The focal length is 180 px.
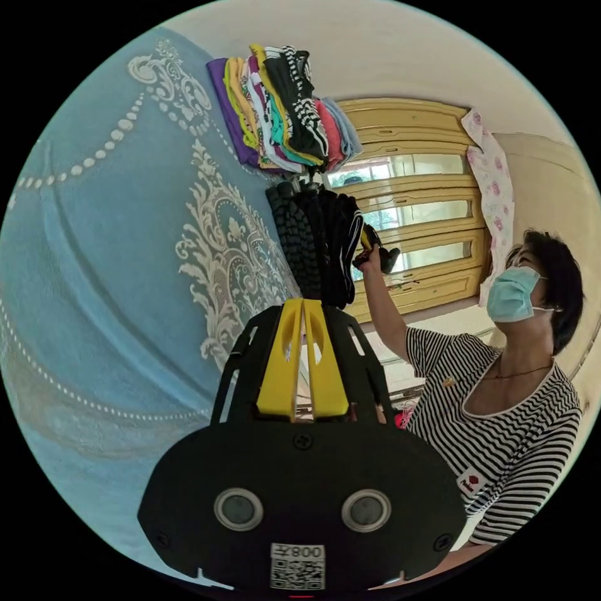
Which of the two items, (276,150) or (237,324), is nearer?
(237,324)

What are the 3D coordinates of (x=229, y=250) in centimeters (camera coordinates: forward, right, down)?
(20.7, -8.8, -6.3)

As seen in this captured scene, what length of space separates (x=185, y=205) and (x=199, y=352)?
0.457ft

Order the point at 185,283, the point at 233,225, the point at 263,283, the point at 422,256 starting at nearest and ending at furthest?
the point at 185,283, the point at 233,225, the point at 263,283, the point at 422,256

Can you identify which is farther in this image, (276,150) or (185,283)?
(276,150)

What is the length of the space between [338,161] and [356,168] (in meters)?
0.35

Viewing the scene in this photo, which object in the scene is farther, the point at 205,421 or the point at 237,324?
the point at 237,324

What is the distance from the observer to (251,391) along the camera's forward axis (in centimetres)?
6.5

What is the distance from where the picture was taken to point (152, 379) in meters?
0.08

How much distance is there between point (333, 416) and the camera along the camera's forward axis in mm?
59

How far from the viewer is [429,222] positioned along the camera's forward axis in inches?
37.77

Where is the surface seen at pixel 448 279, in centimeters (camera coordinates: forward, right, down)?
(114.3, 120.0, -18.5)

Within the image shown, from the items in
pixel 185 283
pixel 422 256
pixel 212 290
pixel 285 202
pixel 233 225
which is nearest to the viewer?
pixel 185 283

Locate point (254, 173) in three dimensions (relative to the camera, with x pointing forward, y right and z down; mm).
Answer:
(344, -108, -293)

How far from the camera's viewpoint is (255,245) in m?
0.28

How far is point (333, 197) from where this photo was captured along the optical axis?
0.40m

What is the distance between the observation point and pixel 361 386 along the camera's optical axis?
67mm

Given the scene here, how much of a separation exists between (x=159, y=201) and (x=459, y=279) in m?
1.78

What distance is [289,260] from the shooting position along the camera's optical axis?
454 millimetres

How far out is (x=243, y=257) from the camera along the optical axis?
238 millimetres

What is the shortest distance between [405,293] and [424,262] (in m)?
0.28

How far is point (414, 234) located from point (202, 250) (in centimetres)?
128.7

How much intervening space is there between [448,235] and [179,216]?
150.5 cm
